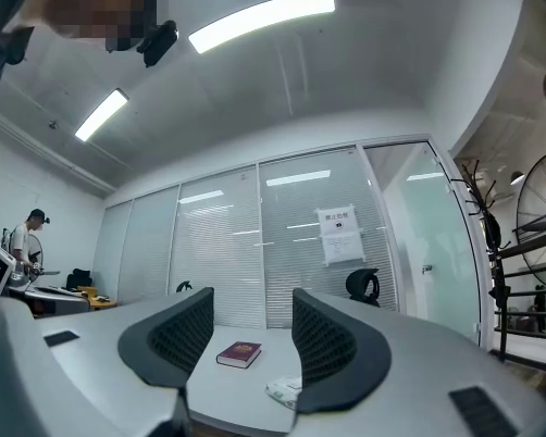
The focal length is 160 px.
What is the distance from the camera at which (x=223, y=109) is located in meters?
2.24

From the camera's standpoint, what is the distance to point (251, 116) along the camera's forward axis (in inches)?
80.85

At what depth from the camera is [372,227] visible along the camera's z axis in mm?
1299

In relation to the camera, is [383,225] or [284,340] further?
[383,225]

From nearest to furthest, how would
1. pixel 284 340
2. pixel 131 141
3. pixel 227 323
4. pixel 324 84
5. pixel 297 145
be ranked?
pixel 284 340, pixel 227 323, pixel 297 145, pixel 324 84, pixel 131 141

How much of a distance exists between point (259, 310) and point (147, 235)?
1727 millimetres

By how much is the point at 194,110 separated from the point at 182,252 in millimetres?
2220

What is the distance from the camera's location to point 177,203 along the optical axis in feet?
6.08

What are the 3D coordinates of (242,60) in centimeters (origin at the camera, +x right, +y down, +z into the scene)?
(-34.7, -210.3, 163.1)

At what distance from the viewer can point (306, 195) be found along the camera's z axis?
1.52 meters

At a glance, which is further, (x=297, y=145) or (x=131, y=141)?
(x=131, y=141)

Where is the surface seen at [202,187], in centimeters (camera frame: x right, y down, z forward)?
(-83.7, -37.2, 183.8)

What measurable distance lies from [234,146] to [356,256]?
180.3cm

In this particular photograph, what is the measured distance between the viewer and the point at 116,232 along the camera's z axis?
6.624ft

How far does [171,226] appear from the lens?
1761 mm

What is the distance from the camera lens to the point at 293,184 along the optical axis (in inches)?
62.37

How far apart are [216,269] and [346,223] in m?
1.23
